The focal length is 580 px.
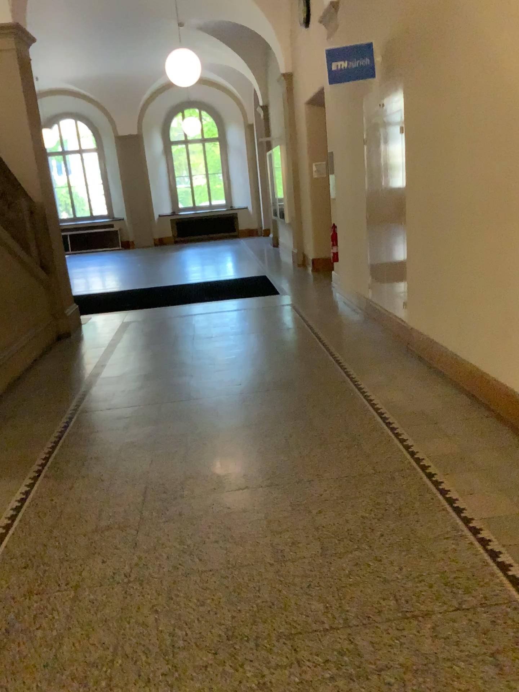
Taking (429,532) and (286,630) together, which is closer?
(286,630)

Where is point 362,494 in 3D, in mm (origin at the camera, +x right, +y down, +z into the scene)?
(497, 747, 2756)

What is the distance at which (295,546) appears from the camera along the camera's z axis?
95.3 inches

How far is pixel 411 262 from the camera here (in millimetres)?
4703

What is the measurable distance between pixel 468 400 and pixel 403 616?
81.0 inches

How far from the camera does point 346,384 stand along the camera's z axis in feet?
13.9

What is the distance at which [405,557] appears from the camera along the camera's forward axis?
7.49ft

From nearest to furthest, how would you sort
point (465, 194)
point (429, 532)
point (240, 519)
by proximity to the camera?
1. point (429, 532)
2. point (240, 519)
3. point (465, 194)

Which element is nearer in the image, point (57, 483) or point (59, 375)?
point (57, 483)

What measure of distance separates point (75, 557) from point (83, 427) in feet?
4.90

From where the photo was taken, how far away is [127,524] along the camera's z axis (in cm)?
268

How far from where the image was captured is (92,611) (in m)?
2.15

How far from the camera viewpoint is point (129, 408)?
4148 mm

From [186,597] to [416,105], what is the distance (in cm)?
371

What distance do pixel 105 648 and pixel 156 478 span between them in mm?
1177

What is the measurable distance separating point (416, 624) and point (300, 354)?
317 centimetres

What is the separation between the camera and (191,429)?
3.70 m

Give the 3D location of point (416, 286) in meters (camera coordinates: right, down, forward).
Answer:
(1.28, -0.42, 4.67)

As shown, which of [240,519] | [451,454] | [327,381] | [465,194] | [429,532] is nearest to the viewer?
[429,532]

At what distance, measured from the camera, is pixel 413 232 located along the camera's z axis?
15.1 feet

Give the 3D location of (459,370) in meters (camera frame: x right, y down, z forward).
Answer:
(1.36, 0.22, 3.90)

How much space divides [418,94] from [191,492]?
10.6 feet
